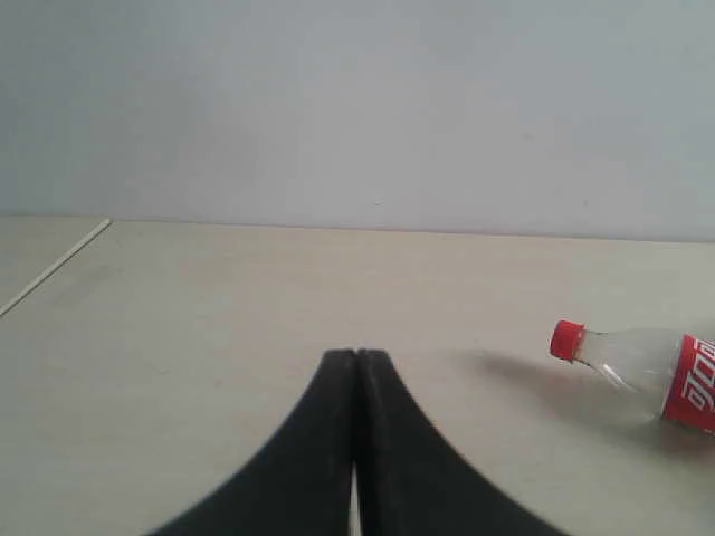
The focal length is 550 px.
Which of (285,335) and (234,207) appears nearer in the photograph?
(285,335)

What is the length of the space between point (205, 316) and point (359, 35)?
316 mm

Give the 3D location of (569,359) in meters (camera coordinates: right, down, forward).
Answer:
(0.154, 0.084, 0.400)

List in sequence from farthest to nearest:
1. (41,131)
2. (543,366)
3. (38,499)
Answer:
(41,131)
(543,366)
(38,499)

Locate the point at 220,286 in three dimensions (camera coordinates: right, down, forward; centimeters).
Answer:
(-13.8, 4.4, 56.4)

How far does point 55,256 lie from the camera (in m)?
0.627

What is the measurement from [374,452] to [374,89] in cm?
54.2

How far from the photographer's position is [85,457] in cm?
36.8

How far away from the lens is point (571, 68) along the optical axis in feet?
1.810

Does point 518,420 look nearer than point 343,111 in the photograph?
Yes

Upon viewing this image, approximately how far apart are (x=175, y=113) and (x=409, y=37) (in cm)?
27.3

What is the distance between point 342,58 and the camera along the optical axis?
571 mm

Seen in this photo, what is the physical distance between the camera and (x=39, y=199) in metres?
0.712

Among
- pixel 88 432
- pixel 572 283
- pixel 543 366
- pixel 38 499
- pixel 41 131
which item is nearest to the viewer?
pixel 38 499

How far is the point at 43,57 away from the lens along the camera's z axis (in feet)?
1.989

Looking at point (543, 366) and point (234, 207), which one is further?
point (234, 207)

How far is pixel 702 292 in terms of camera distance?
539mm

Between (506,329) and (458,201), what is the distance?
0.202m

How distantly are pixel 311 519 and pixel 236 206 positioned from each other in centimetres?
64.3

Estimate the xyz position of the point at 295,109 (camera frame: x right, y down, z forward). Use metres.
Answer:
(-0.066, -0.147, 0.606)

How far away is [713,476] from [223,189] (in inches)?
21.49

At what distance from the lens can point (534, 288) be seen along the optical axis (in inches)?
21.60

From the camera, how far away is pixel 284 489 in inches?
2.65
